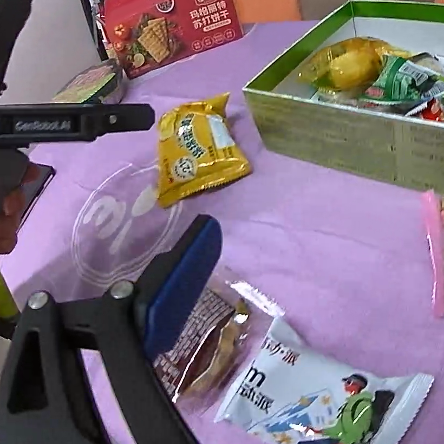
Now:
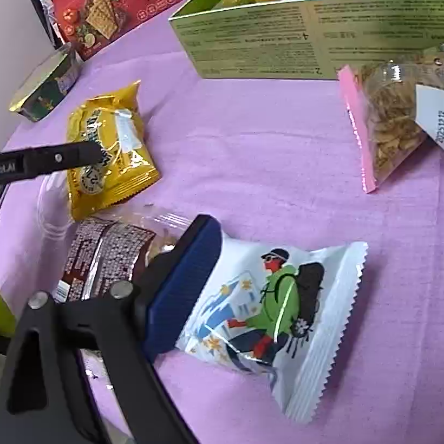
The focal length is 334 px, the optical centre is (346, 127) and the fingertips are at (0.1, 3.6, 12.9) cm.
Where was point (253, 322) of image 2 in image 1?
[328, 432]
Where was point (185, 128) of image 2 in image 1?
[250, 208]
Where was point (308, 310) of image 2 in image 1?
[375, 425]
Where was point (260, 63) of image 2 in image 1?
[336, 156]
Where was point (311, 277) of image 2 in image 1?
[383, 401]
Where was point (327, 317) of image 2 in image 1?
[388, 428]
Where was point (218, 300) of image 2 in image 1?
[297, 408]
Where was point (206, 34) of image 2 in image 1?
[283, 115]
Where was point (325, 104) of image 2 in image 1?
[399, 215]
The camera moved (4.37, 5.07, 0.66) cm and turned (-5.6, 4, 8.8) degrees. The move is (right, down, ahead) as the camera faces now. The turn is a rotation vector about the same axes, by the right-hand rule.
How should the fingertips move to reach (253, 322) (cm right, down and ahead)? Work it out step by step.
Match in image 1: (328, 432)
Lens distortion: too large to triangulate
Depth by eye ≈ 10.8 cm
Right of the camera ≈ -3.5 cm
Down from the camera ≈ 7.4 cm
From the fingertips = (right, down, depth) - fingertips = (-3.5, 7.4, 10.8) - (0.1, 3.6, 12.9) = (-3.6, 3.8, -2.1) cm
Between the fingers? no
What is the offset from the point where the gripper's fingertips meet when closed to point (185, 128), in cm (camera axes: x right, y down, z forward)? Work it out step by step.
Match in image 1: (250, 208)
Lens distortion: too large to triangulate
Depth by eye ≈ 24.8 cm
Right of the camera ≈ -13.0 cm
Down from the camera ≈ 0.0 cm
From the fingertips = (right, down, depth) - fingertips = (-13.0, 0.0, 24.8) - (0.1, 3.6, 12.9) = (-13.1, -3.6, 11.9) cm
Between the fingers? no
